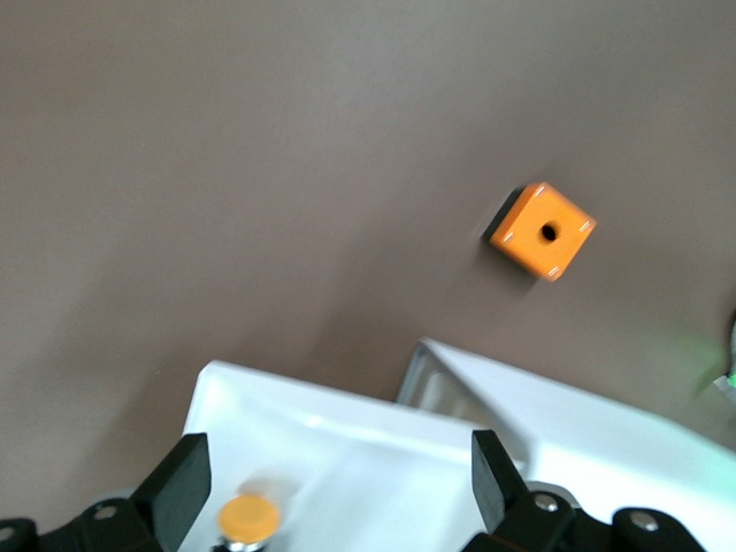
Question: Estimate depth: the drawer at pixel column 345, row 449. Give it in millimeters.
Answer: Estimated at 306 mm.

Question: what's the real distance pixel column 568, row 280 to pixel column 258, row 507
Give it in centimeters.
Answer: Looks like 42.5 cm.

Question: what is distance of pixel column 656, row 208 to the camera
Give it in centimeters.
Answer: Approximately 54.0 cm.

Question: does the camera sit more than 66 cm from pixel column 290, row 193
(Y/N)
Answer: N.

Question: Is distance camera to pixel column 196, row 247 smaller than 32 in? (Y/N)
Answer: Y.

